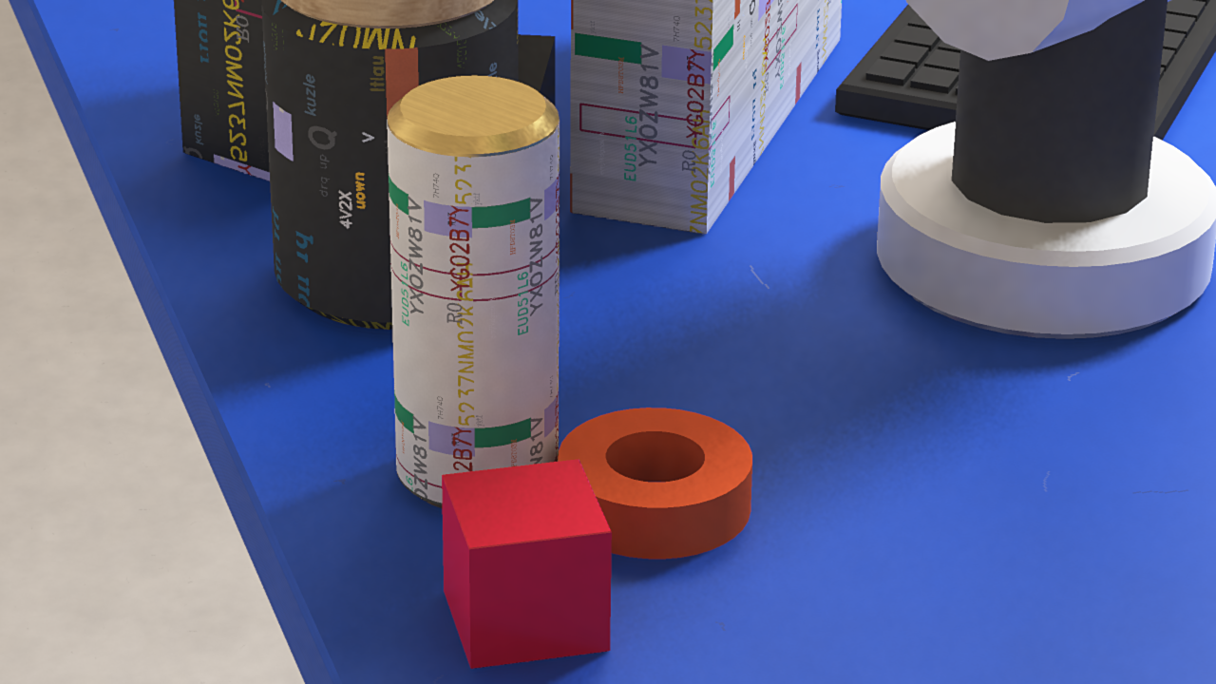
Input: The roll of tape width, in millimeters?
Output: 51 millimetres
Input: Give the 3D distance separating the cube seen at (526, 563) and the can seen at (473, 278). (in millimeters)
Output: 97 millimetres
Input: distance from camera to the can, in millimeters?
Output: 961 millimetres
